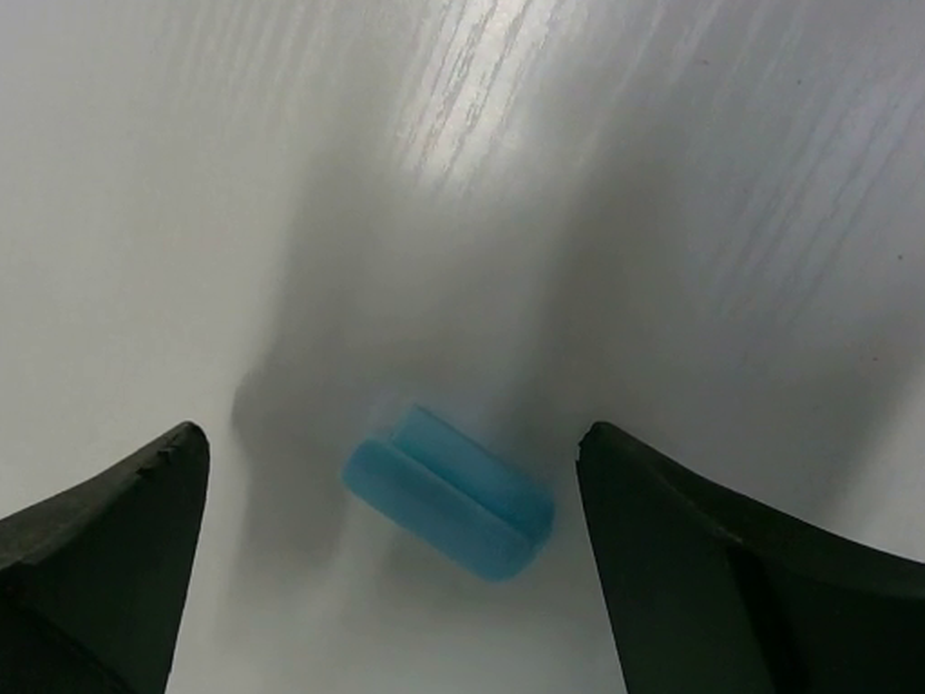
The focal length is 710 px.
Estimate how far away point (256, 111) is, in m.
0.138
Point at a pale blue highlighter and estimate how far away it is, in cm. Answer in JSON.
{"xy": [433, 479], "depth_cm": 14.1}
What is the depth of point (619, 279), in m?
0.134
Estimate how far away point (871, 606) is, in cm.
5.7
